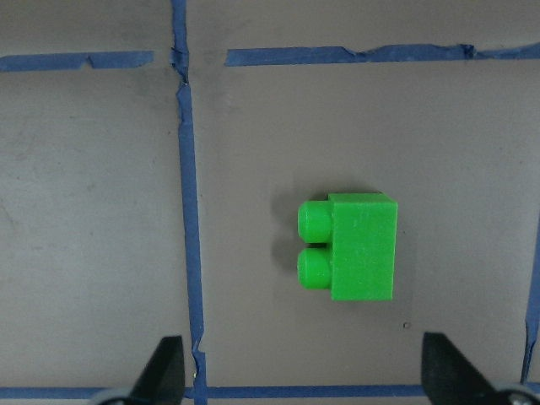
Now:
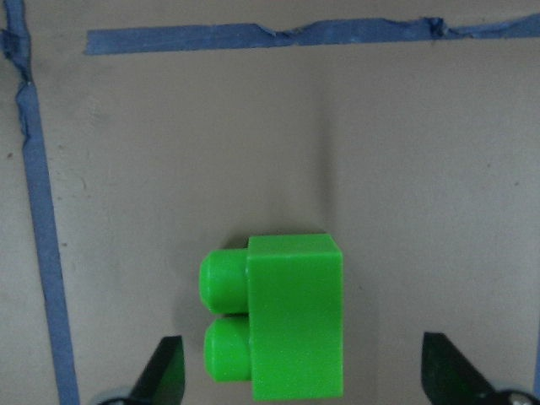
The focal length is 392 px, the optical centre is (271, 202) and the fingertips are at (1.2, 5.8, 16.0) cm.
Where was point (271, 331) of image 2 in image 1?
[347, 256]
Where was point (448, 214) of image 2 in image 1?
[470, 182]
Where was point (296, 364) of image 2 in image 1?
[362, 278]
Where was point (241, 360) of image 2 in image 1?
[325, 274]
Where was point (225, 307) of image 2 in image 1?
[316, 239]
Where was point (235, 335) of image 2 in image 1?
[321, 258]
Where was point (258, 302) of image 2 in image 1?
[340, 234]
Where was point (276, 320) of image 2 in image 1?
[351, 247]
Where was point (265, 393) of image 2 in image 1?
[340, 295]
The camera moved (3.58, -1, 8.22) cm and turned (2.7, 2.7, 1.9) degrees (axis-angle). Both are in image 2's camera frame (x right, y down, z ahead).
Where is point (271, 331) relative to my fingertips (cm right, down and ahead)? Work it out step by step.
Match in image 1: (347, 256)
Lens distortion: small
Corrected for the turn = (347, 256) rotated by (-2.7, -2.7, -1.9) degrees = (331, 272)
Parallax in x = 331 - 271 = 60 px
Pixels from centre = 331 - 271 = 60 px
Depth = (focal length * move right - pixels from centre * move ahead) / parallax = (392 * 3.58 - 60 * 8.22) / 60 = (1403.36 - 493.2) / 60 = 910.16 / 60 = 15.2 cm
Right of the camera = (x - centre x) * depth / focal length = (271 - 271) * 15.2 / 392 = 0.0 cm
Down from the camera = (y - centre y) * depth / focal length = (331 - 202) * 15.2 / 392 = 5.0 cm
From the fingertips = (right, down, depth) - fingertips = (0.0, 5.0, 15.2) - (1.2, 5.8, 16.0) = (-1.2, -0.8, -0.8) cm
Between the fingers? yes
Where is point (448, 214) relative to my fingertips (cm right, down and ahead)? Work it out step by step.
Match in image 1: (470, 182)
Lens distortion: small
Corrected for the turn = (470, 182) rotated by (-2.7, -2.7, -1.9) degrees = (447, 195)
Parallax in y = 195 - 214 = -19 px
Pixels from centre = 195 - 202 = -7 px
Depth = (focal length * move down - pixels from centre * move ahead) / parallax = (392 * (-1) - (-7) * 8.22) / (-19) = (-392 - (-57.54)) / (-19) = -334.46 / (-19) = 17.6 cm
Right of the camera = (x - centre x) * depth / focal length = (448 - 271) * 17.6 / 392 = 7.9 cm
Down from the camera = (y - centre y) * depth / focal length = (214 - 202) * 17.6 / 392 = 0.5 cm
From the fingertips = (right, down, depth) - fingertips = (7.9, 0.5, 17.6) - (1.2, 5.8, 16.0) = (6.7, -5.3, 1.6) cm
Between the fingers? no
